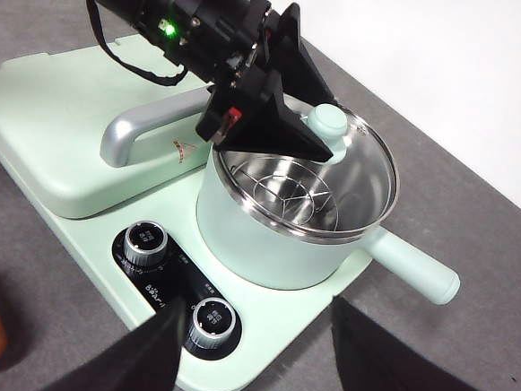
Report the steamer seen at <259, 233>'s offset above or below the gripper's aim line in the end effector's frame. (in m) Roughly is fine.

0.05 metres down

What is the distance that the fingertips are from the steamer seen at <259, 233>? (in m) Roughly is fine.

0.18 metres

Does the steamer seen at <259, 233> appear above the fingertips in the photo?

yes

